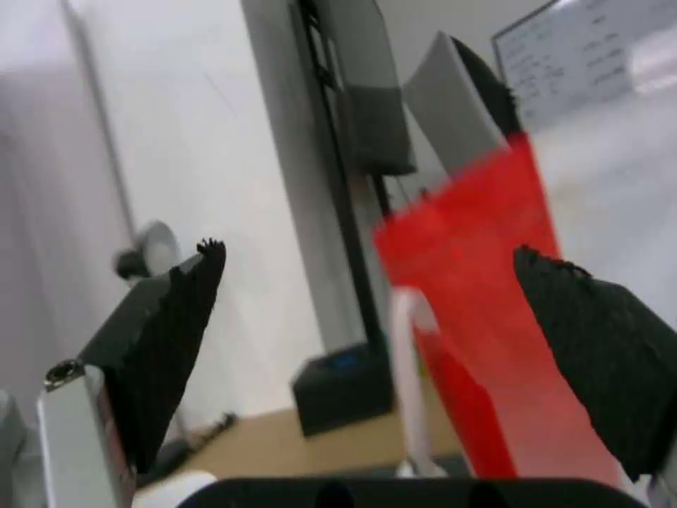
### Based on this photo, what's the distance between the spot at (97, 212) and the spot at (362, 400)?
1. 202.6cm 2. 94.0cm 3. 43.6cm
2.

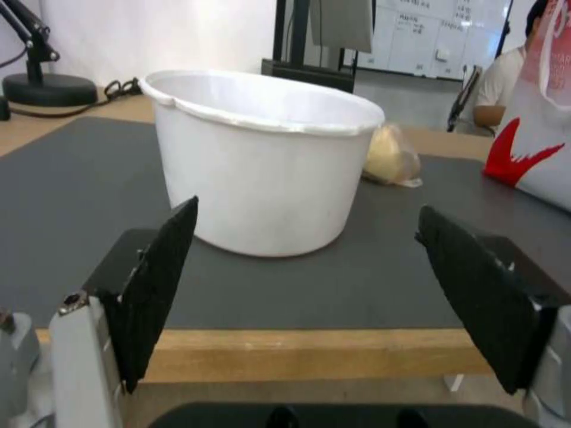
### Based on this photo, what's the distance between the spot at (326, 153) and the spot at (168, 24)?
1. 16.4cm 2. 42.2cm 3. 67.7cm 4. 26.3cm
3.

